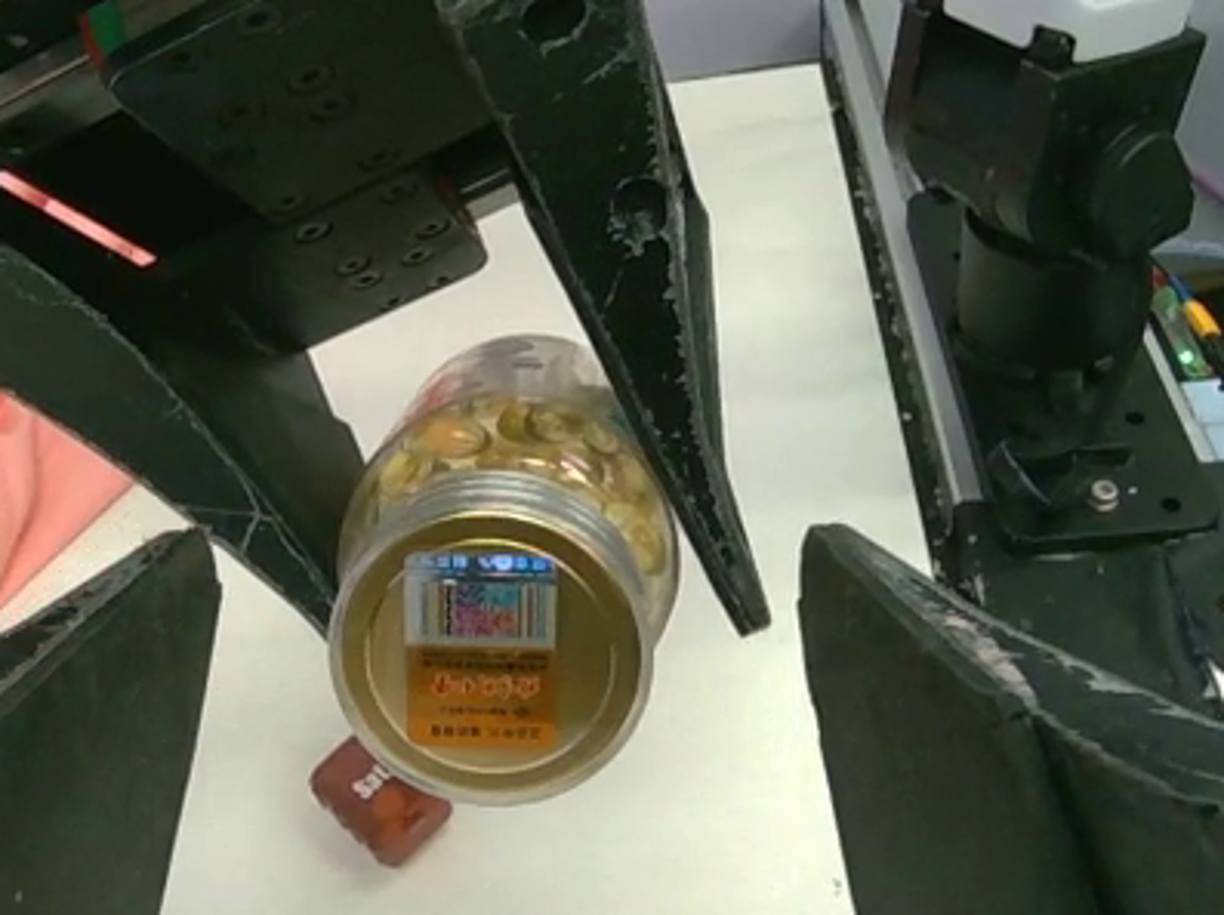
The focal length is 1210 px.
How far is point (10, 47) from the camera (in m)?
0.142
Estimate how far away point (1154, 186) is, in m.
0.357
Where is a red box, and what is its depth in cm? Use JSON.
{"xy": [390, 814], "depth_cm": 35.9}
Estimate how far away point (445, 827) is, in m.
0.374
